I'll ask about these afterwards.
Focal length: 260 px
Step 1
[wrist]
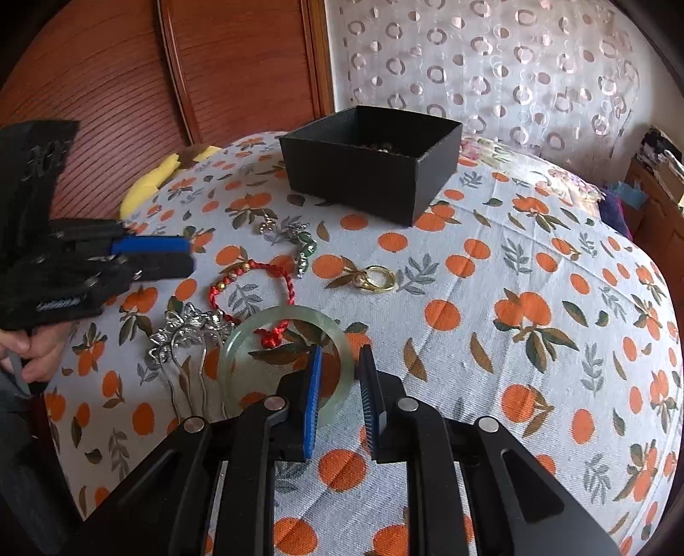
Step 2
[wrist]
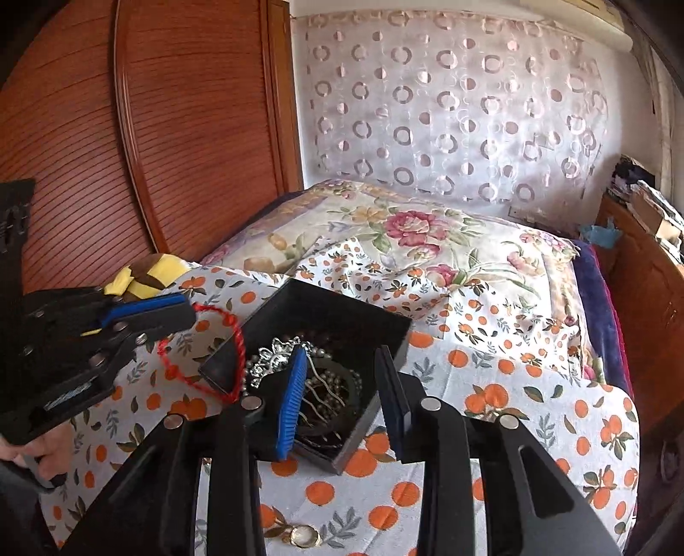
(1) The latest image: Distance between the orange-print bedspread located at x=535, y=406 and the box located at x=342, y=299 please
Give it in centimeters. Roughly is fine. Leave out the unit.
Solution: 21
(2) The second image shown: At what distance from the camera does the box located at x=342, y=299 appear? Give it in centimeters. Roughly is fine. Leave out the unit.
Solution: 23
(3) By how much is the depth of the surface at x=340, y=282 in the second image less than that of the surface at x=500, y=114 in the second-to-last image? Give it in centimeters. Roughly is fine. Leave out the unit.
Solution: 59
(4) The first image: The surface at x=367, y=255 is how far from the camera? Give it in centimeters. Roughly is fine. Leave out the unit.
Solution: 18
